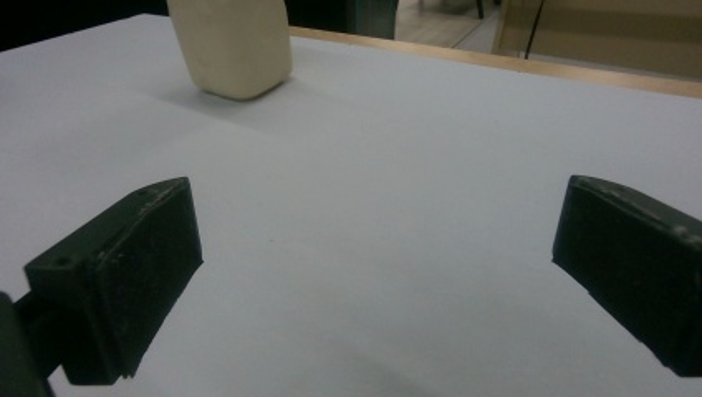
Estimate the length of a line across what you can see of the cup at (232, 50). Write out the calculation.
Actual size ≈ 9.7 cm
Endpoints: (181, 50), (290, 50)
Size in the image = 290 - 181 = 109 px
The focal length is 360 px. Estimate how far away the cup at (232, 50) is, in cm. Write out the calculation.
Distance = focal length × actual size / size in the image = 360 × 9.7 / 109 = 32.0 cm
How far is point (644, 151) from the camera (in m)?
0.251
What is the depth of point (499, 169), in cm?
24.2
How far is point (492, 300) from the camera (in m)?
0.166
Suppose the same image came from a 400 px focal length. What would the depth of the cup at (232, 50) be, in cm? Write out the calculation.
Distance = focal length × actual size / size in the image = 400 × 9.7 / 109 = 35.6 cm
